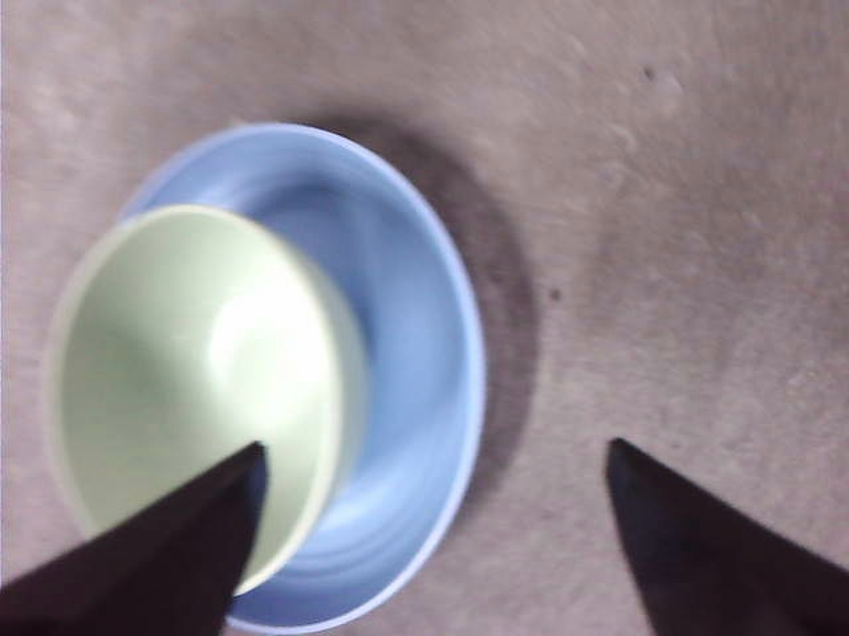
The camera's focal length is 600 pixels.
How far forward until the jaws are level with the bowl at x=186, y=358?
A) 252mm B) 141mm

B)

To grab the bowl at x=186, y=358, do I steer left or right?
A) right B) left

B)

